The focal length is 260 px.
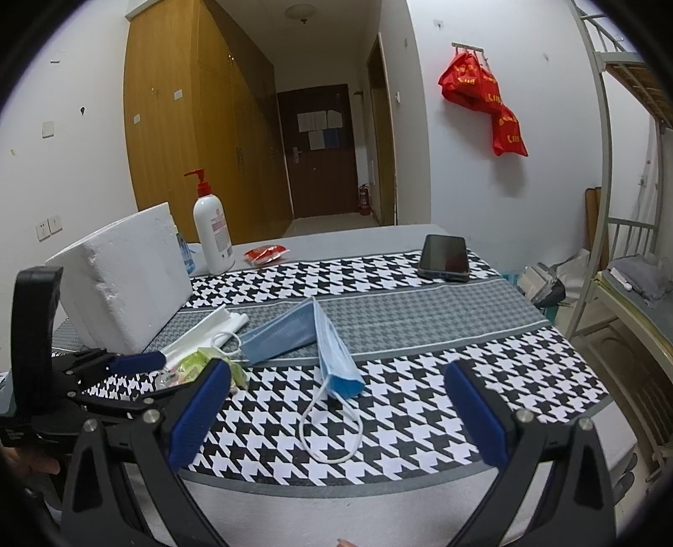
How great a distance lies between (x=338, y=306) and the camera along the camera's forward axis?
31.5 cm

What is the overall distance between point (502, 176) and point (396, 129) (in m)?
0.90

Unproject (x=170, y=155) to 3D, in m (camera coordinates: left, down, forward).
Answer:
(1.021, -0.804, 1.181)

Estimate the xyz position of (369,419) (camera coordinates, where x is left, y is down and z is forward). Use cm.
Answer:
(-2.4, 10.0, 17.4)

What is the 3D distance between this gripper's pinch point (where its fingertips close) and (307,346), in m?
0.13

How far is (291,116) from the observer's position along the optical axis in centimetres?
317.6

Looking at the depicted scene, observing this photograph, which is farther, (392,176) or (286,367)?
(392,176)

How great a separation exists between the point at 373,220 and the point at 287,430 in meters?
3.47

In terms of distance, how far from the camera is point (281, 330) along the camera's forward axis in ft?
0.78

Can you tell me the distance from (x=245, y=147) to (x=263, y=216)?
2.416ft

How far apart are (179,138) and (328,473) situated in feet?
5.57

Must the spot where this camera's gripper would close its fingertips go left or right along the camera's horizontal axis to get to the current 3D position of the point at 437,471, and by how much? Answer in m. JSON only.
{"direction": "right", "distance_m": 0.064}

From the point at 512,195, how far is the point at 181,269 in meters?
1.62

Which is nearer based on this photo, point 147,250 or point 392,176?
point 147,250

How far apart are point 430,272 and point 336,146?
145.13 inches

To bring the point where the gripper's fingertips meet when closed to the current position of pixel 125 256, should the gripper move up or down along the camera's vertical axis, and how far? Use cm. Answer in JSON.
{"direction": "up", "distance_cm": 7.4}

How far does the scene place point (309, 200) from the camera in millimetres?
3806

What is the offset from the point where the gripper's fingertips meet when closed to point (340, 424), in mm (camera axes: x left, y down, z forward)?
(-1, 67, 44)

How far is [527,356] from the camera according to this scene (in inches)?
7.66

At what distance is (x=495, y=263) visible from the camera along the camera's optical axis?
1408 millimetres

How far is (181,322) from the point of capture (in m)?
0.32

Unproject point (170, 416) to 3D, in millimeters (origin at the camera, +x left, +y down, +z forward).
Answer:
(55, 43, 65)

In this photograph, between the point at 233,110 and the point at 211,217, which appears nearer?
the point at 211,217

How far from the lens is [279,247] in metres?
0.46

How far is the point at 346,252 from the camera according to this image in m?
0.46

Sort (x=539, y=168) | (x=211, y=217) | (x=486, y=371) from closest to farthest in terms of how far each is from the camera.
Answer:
(x=486, y=371) < (x=211, y=217) < (x=539, y=168)

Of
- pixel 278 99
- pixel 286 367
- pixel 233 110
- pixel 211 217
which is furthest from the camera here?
pixel 278 99
